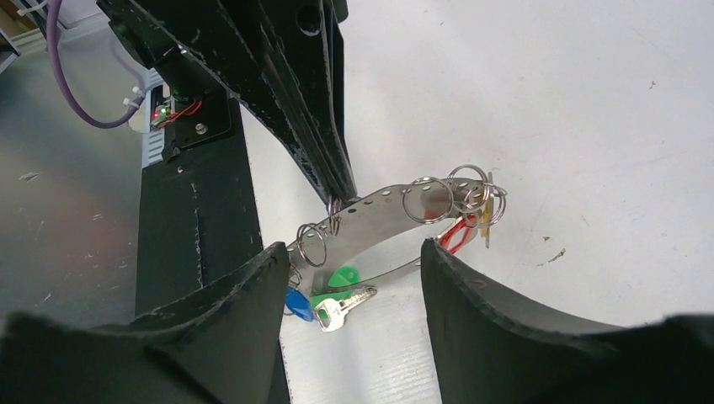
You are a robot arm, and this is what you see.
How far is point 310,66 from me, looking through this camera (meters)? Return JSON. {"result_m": 0.119}
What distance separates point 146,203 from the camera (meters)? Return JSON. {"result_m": 0.392}
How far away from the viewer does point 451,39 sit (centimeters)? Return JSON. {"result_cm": 43.5}
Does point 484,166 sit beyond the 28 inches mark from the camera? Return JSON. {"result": false}
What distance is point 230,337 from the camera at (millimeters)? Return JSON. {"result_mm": 79}
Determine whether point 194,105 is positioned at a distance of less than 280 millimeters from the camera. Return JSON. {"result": false}
